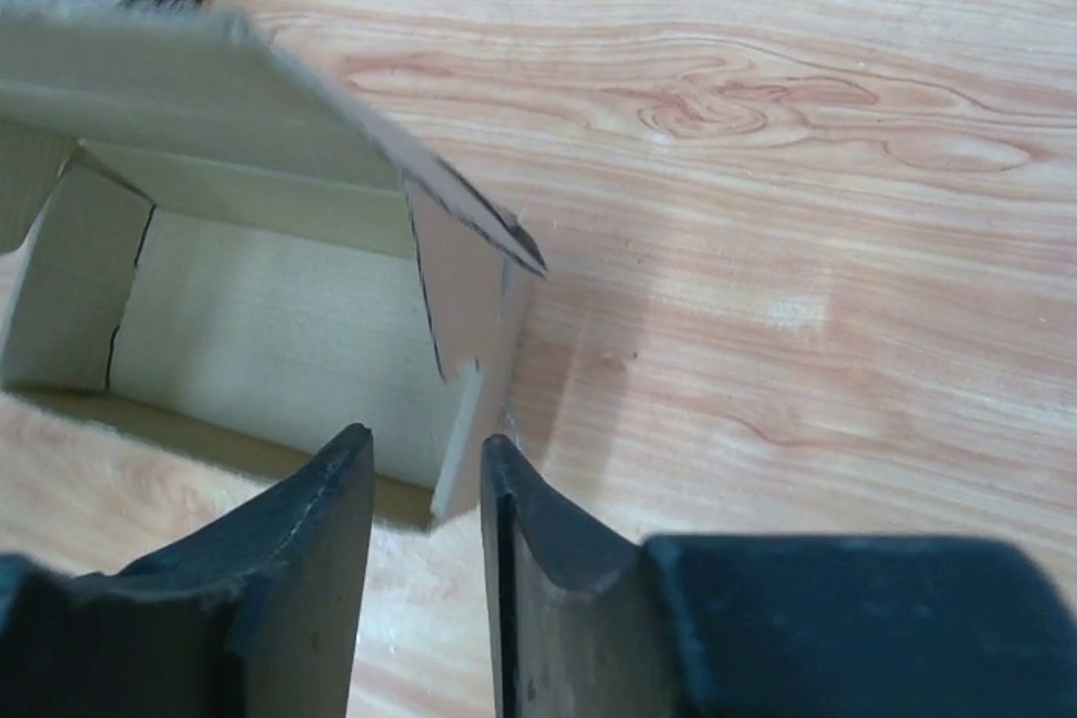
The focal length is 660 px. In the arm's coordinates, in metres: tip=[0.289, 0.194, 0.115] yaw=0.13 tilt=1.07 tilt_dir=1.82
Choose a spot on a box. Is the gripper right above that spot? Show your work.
Box: pixel (274, 288)
Going straight down, the gripper lands at: (467, 448)
Offset right in the image: about -0.094 m
Offset up in the image: about 0.071 m
Image right, in the arm's axes = (cos(yaw), sin(yaw)) = (cos(0.13), sin(0.13)) = (0.992, 0.130)
Image up, in the arm's axes = (-sin(yaw), cos(yaw)) = (-0.130, 0.992)
Move = offset right * image right + offset up * image up = -0.094 * (0.992, 0.130) + 0.071 * (-0.130, 0.992) = (-0.102, 0.058) m
New position = tip + move = (0.289, 0.194) + (-0.102, 0.058) = (0.187, 0.252) m
Length of the move = sqrt((-0.102)^2 + 0.058^2) = 0.117 m
Lined up (within 0.02 m)? 0.117 >= 0.02, so no
